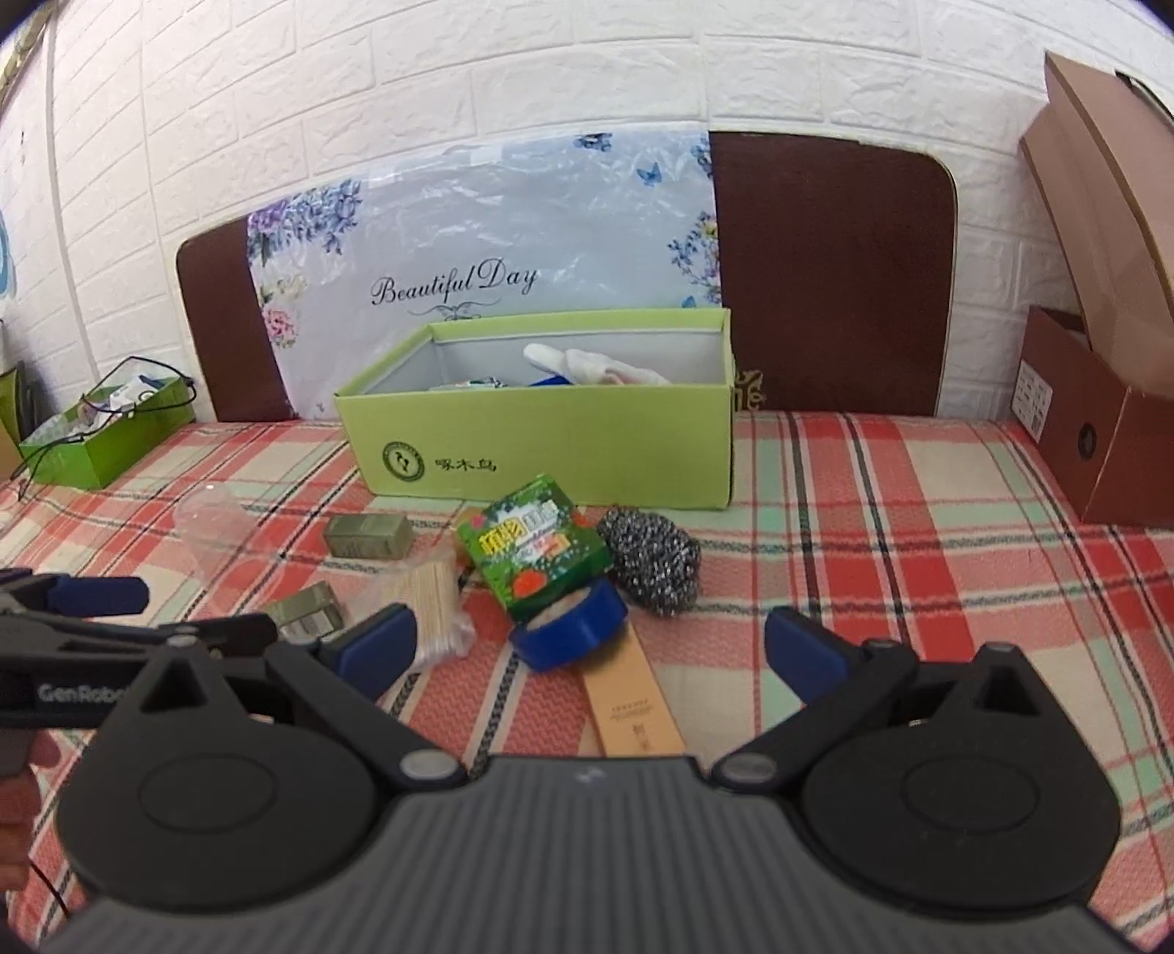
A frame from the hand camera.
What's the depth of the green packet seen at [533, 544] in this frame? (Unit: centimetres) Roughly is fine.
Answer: 28 centimetres.
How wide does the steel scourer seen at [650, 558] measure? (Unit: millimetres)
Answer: 47 millimetres.
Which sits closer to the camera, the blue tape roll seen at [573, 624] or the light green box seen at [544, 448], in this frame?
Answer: The blue tape roll.
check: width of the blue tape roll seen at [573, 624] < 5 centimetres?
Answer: Yes.
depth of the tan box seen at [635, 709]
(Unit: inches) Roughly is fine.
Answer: 8 inches.
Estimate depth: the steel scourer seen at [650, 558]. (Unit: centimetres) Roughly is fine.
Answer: 28 centimetres.
